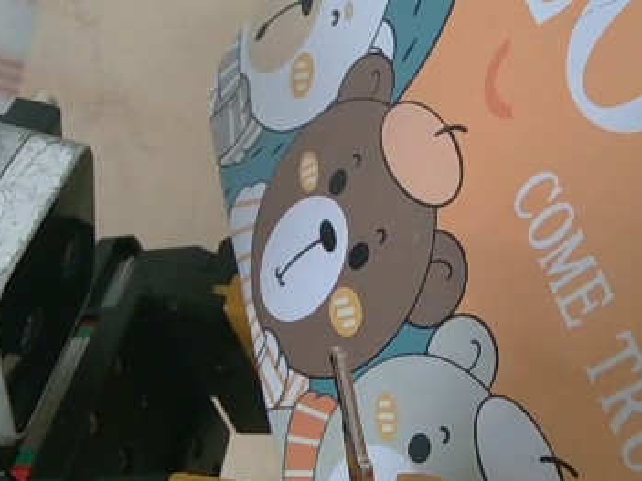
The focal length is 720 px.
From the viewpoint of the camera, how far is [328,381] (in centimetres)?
12.2

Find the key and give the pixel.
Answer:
[346, 419]

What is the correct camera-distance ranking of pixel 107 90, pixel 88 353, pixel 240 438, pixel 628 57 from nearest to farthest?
pixel 628 57 → pixel 88 353 → pixel 240 438 → pixel 107 90

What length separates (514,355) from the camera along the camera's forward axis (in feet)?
0.30

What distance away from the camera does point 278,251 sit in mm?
140

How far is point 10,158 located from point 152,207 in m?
0.25

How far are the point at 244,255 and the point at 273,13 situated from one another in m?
0.05

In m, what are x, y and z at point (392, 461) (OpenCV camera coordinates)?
(0.011, 0.033, 0.107)

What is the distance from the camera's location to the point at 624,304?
0.08m

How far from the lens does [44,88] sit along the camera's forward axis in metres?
0.56

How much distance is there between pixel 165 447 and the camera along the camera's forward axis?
7.12 inches

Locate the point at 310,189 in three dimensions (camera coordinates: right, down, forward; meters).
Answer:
(-0.002, -0.009, 0.135)

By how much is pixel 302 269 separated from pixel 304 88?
0.04 metres

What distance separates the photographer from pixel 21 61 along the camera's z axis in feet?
2.24

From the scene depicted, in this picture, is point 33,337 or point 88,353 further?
point 88,353

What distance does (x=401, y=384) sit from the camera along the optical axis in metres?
0.11

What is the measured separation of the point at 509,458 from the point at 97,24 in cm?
46.7

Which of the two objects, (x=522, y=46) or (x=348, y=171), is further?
(x=348, y=171)
